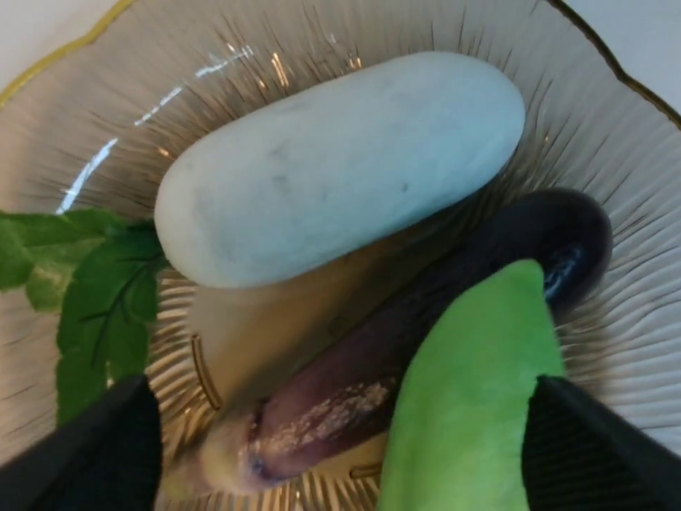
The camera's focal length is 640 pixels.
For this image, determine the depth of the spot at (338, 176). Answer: Looks like 19.9 cm.
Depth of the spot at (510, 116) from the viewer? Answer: Looks like 22.5 cm.
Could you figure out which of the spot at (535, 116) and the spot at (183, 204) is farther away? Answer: The spot at (535, 116) is the more distant one.
